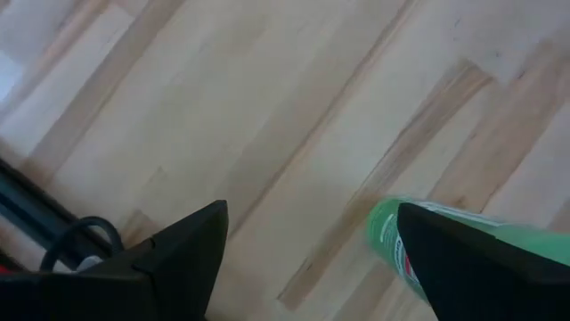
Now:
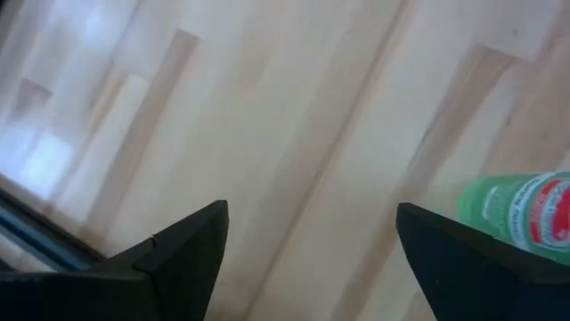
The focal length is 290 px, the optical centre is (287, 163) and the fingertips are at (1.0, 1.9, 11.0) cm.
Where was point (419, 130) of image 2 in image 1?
[394, 132]
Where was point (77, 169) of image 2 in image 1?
[28, 97]
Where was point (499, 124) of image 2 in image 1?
[464, 139]
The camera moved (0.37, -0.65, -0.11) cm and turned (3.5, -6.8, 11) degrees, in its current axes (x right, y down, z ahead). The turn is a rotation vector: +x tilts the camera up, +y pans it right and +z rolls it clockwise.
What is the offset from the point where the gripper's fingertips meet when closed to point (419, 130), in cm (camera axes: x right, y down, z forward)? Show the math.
Match in image 1: (394, 132)
Lens distortion: small
Corrected for the turn = (394, 132) rotated by (-3.5, 6.8, -11) degrees = (427, 125)
Shift in x = 427 - 419 = 8 px, too small to triangulate
Estimated depth ≈ 20.8 cm
Right of the camera = (x - centre x) × depth / focal length = (419 - 287) × 20.8 / 290 = 9.5 cm
Down from the camera = (y - centre y) × depth / focal length = (130 - 163) × 20.8 / 290 = -2.4 cm
Offset = (right, down, depth) - fingertips = (9.5, -2.4, 20.8) - (1.0, 1.9, 11.0) = (8.5, -4.3, 9.8) cm
Between the fingers? no
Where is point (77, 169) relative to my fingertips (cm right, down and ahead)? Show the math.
Match in image 1: (28, 97)
Lens distortion: small
Corrected for the turn = (28, 97) rotated by (-3.5, 6.8, -11) degrees = (80, 163)
Shift in y = 163 - 169 = -6 px, too small to triangulate
Estimated depth ≈ 25.6 cm
Right of the camera ≈ -18.8 cm
Down from the camera ≈ 0.6 cm
Offset = (right, down, depth) - fingertips = (-18.8, 0.6, 25.6) - (1.0, 1.9, 11.0) = (-19.8, -1.3, 14.6) cm
Between the fingers? no
